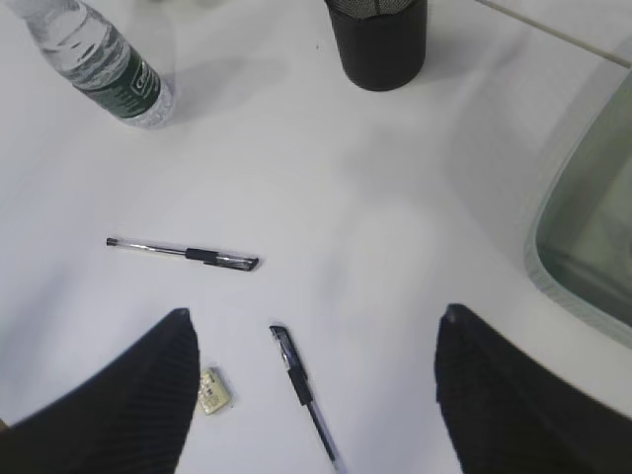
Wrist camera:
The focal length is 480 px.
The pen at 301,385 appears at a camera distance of 39 cm.
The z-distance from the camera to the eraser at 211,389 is 40 cm.
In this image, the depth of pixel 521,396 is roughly 8 cm.
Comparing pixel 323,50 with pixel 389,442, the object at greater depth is pixel 323,50.
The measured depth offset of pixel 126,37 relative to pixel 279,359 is 13 cm.
